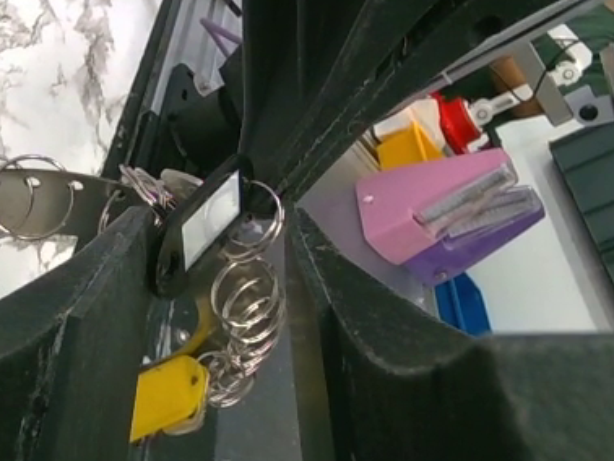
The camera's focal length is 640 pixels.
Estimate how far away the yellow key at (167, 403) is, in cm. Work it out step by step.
True span: about 2.1 cm
Edge pixels: (150, 368), (178, 425)
Span in pixels = sqrt((178 - 150)^2 + (425 - 368)^2) = 64 px
Depth = focal length * true span / span in pixels = 640 * 2.1 / 64 = 21.0 cm
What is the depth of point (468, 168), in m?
0.81
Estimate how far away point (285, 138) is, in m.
0.17
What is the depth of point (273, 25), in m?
0.19
